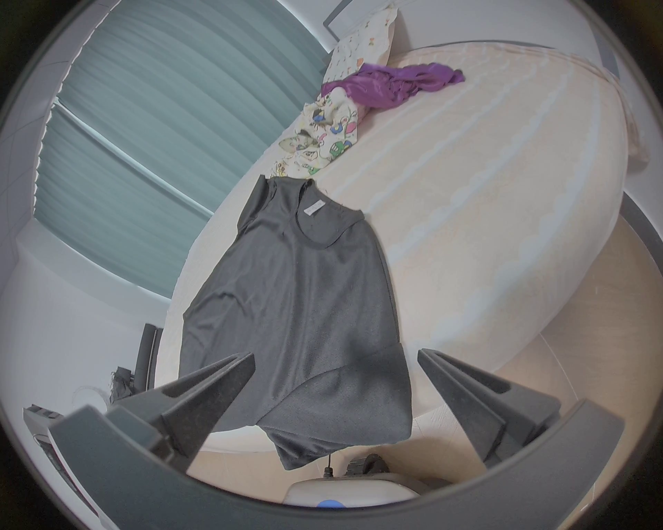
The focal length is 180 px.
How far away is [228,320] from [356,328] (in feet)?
0.84

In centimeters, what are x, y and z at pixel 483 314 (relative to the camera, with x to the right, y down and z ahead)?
(10.5, 3.3, 9.7)

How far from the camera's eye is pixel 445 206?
14.3cm

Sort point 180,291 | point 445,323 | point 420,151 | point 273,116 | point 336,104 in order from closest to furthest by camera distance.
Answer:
point 445,323, point 420,151, point 336,104, point 180,291, point 273,116

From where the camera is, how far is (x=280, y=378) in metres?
0.16

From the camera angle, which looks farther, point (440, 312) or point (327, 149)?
point (327, 149)

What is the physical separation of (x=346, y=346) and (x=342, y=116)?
14.80 inches

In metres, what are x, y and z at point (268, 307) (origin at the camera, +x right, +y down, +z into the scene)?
(-0.084, 0.056, 0.229)

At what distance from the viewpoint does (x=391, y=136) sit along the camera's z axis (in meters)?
0.24

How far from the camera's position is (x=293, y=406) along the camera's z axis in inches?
5.38

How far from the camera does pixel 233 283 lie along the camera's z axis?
335 mm

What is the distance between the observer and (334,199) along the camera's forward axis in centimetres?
25.6

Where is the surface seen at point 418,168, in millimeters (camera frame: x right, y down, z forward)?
(103, -114, 182)

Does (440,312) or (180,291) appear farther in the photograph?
(180,291)

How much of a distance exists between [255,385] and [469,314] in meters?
0.23

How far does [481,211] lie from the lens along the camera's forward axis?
0.12m

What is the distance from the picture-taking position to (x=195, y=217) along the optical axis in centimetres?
149.7

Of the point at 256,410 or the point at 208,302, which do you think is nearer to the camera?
the point at 256,410

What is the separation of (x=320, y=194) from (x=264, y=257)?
0.14 m

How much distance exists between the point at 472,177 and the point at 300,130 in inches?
13.40

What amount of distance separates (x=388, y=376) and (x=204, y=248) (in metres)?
0.99

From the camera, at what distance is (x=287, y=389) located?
0.503 feet

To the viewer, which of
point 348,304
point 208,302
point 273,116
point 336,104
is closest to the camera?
point 348,304
